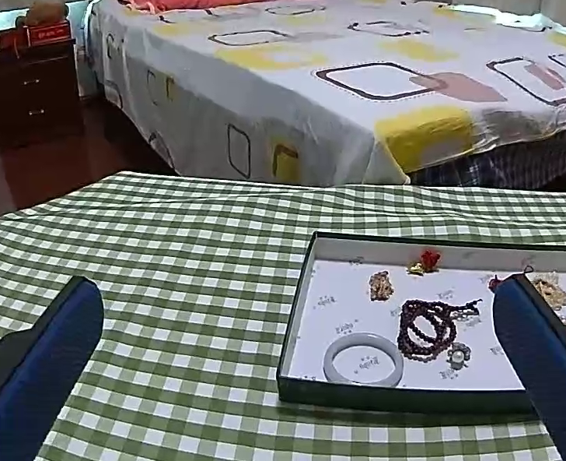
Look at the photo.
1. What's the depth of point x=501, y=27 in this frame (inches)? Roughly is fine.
about 63 in
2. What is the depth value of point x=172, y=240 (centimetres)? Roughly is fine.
about 58 cm
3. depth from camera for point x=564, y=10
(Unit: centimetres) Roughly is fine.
about 152 cm
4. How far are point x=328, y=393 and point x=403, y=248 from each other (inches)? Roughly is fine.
about 8 in
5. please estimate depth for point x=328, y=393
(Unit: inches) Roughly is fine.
about 14 in
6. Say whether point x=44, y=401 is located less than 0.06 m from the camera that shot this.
no
